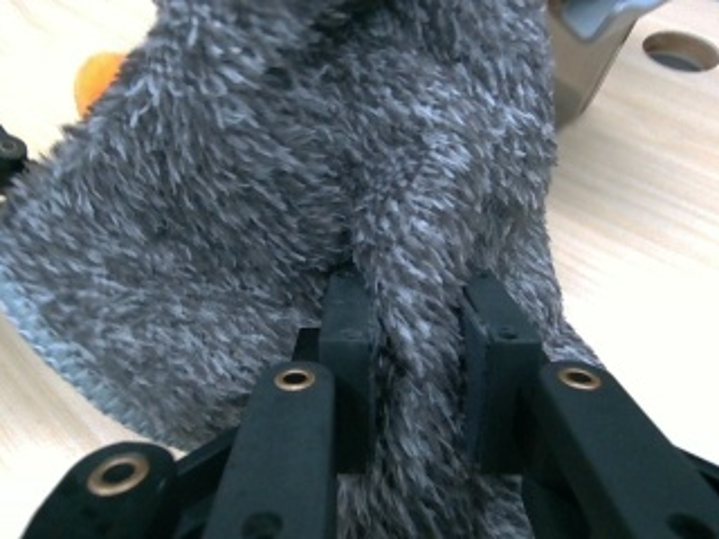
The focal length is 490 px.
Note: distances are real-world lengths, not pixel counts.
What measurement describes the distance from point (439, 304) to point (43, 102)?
1.122 feet

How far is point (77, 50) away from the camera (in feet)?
1.156

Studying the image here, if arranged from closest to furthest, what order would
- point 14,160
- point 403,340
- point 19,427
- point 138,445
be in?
point 138,445 → point 403,340 → point 14,160 → point 19,427

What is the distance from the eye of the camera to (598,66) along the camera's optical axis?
0.257 metres

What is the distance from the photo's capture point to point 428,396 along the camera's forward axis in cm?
8.2

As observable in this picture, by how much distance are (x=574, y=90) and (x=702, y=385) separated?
159mm

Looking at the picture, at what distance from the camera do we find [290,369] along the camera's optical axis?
7.2 centimetres

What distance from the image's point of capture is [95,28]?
14.56 inches

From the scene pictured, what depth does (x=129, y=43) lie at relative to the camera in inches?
13.98

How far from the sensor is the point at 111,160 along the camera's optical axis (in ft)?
0.310

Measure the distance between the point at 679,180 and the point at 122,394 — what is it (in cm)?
28.7

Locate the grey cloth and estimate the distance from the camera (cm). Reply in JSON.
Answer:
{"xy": [320, 135], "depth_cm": 9.4}

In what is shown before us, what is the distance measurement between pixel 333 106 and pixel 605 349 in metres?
0.174

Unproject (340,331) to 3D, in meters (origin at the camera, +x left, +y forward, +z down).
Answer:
(0.003, 0.078, 0.010)

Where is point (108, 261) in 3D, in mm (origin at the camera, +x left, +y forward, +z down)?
(52, 101, -2)

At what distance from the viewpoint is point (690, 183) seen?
0.861 ft

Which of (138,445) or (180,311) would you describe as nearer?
(138,445)

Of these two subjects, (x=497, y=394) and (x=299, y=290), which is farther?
(x=299, y=290)
